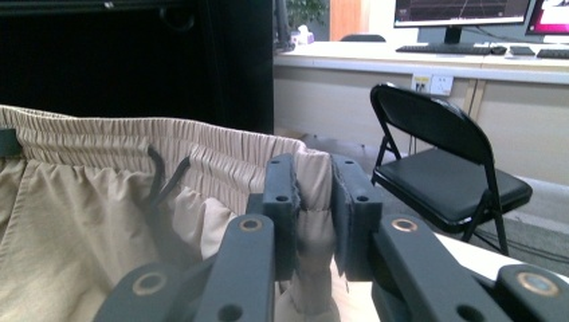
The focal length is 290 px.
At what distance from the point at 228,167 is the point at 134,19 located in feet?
5.03

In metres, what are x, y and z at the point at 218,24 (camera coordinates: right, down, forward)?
(-0.353, -0.726, 1.555)

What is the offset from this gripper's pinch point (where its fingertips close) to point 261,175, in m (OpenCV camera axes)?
(-0.022, 0.002, 0.058)

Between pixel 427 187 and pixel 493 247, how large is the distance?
496mm

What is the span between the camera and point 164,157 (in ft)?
0.72

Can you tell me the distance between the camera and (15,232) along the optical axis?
9.50 inches

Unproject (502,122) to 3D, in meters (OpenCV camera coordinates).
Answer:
(0.957, -0.165, 1.268)

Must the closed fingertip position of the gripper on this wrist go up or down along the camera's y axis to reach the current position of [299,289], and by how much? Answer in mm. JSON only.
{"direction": "down", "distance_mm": 36}

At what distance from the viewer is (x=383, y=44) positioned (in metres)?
1.84

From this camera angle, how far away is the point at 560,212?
1.34 metres

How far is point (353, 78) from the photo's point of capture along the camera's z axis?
1597 mm

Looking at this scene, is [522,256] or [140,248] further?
[522,256]

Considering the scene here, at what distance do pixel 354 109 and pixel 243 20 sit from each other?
0.76 metres

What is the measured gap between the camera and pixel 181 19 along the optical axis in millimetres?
1564

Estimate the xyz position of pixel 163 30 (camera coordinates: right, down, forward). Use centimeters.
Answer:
(-63.8, -68.8, 153.1)

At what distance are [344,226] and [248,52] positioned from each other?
1.55 m

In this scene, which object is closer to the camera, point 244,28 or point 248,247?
point 248,247

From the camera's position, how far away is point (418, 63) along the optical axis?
1366 millimetres

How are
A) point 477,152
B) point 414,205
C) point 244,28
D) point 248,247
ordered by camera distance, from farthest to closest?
1. point 244,28
2. point 414,205
3. point 477,152
4. point 248,247

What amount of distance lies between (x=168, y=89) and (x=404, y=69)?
124.0cm

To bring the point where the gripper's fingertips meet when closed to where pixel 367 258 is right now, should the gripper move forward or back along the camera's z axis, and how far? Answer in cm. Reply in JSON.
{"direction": "back", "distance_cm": 3.1}

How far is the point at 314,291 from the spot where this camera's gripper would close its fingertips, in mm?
40

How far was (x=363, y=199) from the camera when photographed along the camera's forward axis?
0.08m

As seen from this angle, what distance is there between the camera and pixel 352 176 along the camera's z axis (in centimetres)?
9.1

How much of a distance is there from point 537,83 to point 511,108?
0.392 feet

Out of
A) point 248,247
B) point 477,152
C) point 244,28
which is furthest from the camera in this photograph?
point 244,28

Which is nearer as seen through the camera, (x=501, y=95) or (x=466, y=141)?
(x=466, y=141)
